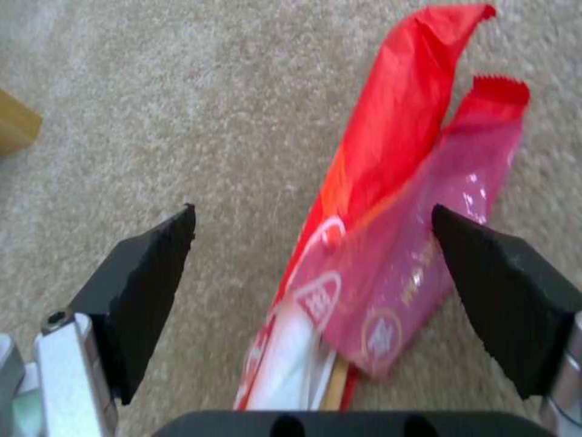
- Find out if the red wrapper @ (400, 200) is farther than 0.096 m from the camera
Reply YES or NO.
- YES.
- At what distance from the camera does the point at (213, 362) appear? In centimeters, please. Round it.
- Roughly 16 cm.
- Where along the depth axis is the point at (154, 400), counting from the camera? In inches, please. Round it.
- Roughly 6 in.
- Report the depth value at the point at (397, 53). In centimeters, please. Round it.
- Roughly 13 cm.
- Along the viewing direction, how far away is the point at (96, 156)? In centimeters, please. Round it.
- Roughly 26 cm.
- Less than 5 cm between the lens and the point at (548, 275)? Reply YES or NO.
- NO.
